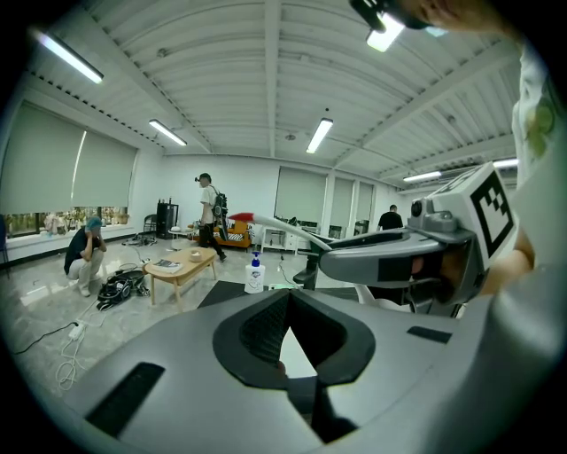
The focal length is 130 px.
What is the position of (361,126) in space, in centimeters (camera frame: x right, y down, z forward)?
(138.1, -181.9, 191.5)

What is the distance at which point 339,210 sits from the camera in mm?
4208

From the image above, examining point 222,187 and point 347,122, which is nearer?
point 347,122

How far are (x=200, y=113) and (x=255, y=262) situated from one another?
3.09m

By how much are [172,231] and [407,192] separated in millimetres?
7311

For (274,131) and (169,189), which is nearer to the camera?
(274,131)

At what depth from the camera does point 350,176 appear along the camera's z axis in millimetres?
4050

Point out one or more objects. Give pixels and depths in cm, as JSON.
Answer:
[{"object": "pump bottle", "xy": [256, 273], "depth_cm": 47.7}]

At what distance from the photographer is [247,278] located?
48.0 cm

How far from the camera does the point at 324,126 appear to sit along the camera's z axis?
175.5 cm

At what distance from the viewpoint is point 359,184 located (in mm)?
4109

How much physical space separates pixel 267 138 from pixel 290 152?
0.82 metres

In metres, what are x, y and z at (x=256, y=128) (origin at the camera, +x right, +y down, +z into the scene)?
(-0.617, -2.040, 2.393)

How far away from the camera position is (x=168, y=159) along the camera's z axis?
3336 millimetres

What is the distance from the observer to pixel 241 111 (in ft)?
6.26

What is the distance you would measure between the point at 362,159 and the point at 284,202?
2551mm

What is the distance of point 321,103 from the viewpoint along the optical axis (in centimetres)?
159.5

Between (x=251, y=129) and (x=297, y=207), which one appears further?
(x=297, y=207)
